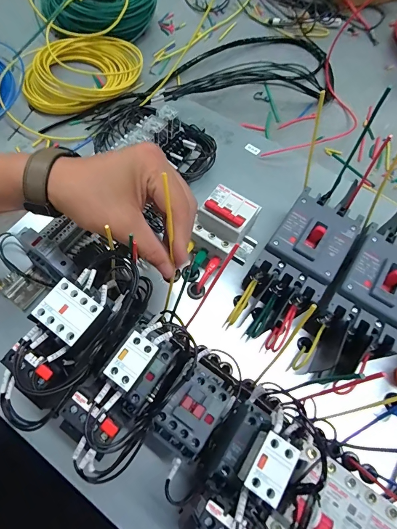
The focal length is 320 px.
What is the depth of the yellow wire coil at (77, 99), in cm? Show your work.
Edge pixels: (23, 78), (141, 73)
Actual span ≈ 20.2 cm
Apparent span = sqrt((141 - 23)^2 + (78 - 73)^2) = 118 px
Distance from the camera = focal length * actual span / apparent span = 320 * 20.2 / 118 = 54.8 cm
